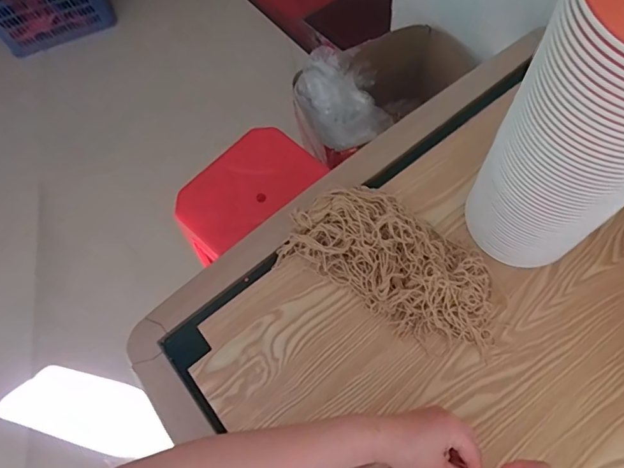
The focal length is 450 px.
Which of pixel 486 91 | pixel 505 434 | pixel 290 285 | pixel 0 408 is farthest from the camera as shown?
pixel 0 408

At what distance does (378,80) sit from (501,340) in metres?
0.86

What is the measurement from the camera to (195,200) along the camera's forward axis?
3.034 ft

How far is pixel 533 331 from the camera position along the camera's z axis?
23.38 inches

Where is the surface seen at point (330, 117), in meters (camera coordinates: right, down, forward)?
(0.043, -0.263, 1.013)

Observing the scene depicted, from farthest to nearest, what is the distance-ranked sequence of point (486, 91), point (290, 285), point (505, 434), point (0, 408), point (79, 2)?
point (79, 2), point (0, 408), point (486, 91), point (290, 285), point (505, 434)

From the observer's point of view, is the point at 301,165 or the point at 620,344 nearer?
the point at 620,344

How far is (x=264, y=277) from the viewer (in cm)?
67.0

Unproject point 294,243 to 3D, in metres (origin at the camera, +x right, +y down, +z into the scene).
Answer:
(-0.024, 0.014, 0.672)

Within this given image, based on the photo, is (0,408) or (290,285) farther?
(0,408)

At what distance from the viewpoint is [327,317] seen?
637 millimetres

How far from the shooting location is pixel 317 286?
654mm

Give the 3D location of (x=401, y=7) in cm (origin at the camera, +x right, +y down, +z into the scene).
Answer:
(23.5, -59.4, 115.9)

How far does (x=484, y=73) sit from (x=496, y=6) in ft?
1.56

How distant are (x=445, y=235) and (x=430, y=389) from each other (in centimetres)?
21.9

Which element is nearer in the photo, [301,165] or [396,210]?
[396,210]

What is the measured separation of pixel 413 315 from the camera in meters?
0.61

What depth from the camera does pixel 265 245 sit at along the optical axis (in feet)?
2.27

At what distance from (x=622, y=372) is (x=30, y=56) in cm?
224.6

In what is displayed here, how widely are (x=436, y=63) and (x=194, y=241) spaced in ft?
2.64

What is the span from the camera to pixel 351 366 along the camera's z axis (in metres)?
0.61

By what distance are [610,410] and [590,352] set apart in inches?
2.90

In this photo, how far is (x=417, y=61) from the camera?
3.961 ft
